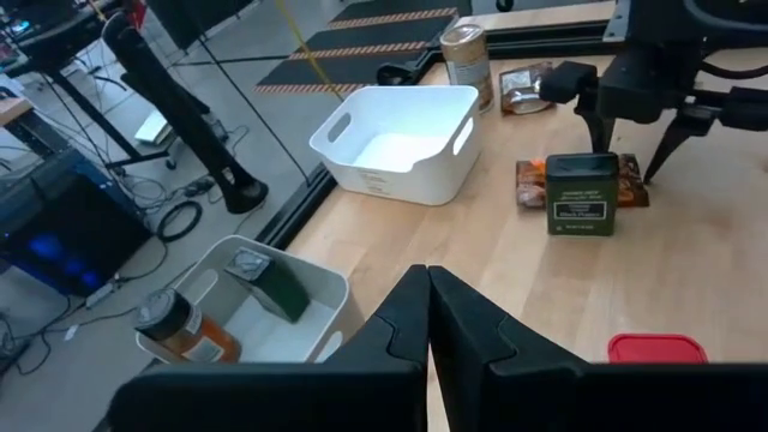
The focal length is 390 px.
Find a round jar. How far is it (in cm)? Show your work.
Location: (172, 322)
Opposite edges: (176, 353), (201, 312)
Span in pixels = √((201 − 176)² + (353 − 312)²) = 48 px
Physical span ≈ 4.2 cm
Distance = focal length × physical span ÷ span in pixels = 390 × 4.2 ÷ 48 = 34.1 cm
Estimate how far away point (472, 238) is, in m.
0.421
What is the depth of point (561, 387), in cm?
3.7
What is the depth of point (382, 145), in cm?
57.7
